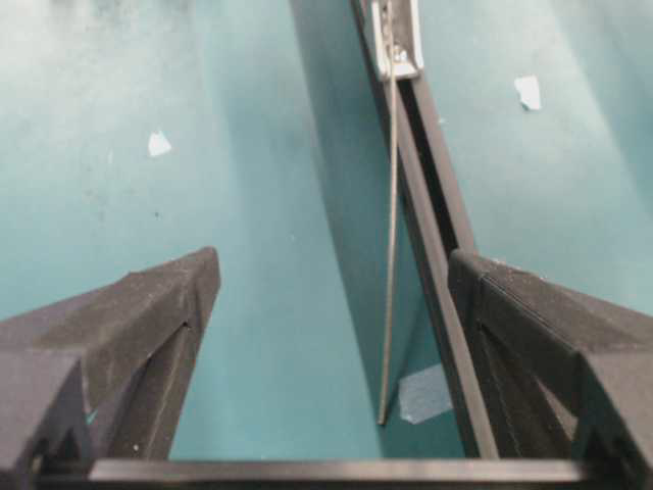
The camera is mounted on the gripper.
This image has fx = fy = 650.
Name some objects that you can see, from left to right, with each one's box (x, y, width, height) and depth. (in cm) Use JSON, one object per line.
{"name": "white paper scrap", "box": [148, 130, 24, 27], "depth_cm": 30.2}
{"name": "black metal rail", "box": [352, 0, 146, 458], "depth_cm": 25.1}
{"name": "silver metal clip", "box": [360, 0, 63, 82], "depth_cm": 27.3}
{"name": "clear tape piece", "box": [399, 364, 53, 61], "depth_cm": 25.5}
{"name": "white paper scrap", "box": [514, 76, 28, 34], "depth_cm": 31.5}

